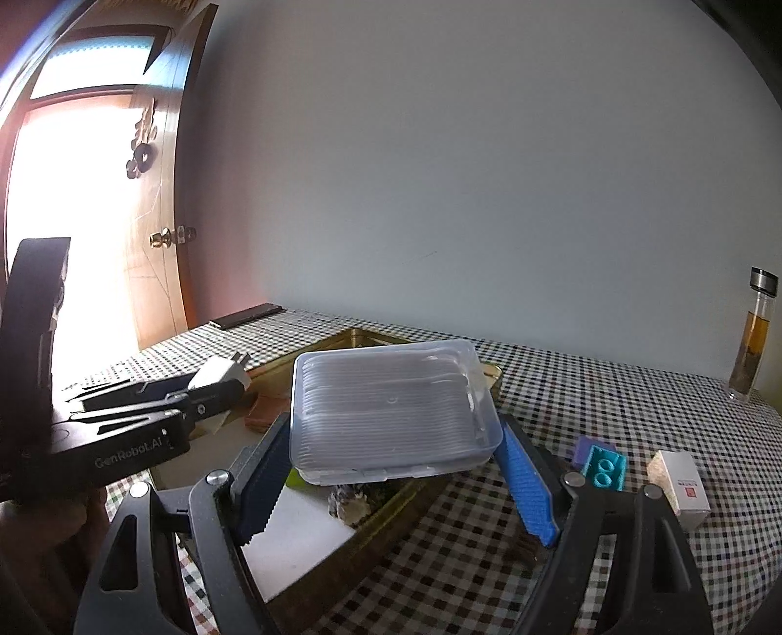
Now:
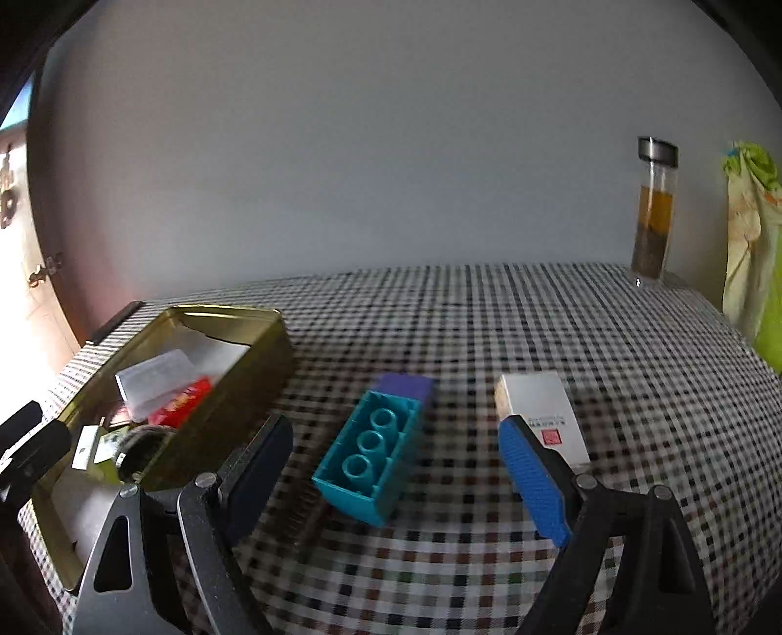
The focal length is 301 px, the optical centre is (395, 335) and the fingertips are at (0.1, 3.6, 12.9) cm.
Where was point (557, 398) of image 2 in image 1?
[692, 469]
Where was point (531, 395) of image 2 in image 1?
[677, 465]
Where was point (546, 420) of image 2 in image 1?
[687, 482]
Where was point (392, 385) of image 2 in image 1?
[598, 445]
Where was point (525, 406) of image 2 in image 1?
[675, 471]
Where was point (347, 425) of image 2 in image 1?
[586, 467]
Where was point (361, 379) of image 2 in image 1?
[552, 440]
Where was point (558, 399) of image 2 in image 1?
[693, 470]
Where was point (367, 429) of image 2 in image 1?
[598, 471]
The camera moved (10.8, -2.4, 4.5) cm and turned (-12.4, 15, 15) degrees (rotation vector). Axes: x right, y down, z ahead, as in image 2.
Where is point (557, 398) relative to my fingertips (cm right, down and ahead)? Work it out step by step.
Same point in image 1: (692, 469)
Lens distortion: too large to triangulate
Depth by eye ≈ 14.8 cm
Right of the camera ≈ 9.1 cm
Down from the camera ≈ 3.5 cm
Offset = (right, down, depth) − fingertips = (9.1, 3.5, 14.8) − (0.1, 3.6, 12.9) = (9.0, -0.1, 1.9) cm
Between the fingers? no
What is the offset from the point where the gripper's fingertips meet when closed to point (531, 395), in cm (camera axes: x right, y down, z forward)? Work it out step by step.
Same point in image 1: (677, 465)
Lens distortion: too large to triangulate
Depth by eye ≈ 15.4 cm
Right of the camera ≈ 7.6 cm
Down from the camera ≈ 3.3 cm
Offset = (right, down, depth) − fingertips = (7.6, 3.3, 15.4) − (0.1, 3.6, 12.9) = (7.5, -0.3, 2.5) cm
Between the fingers? no
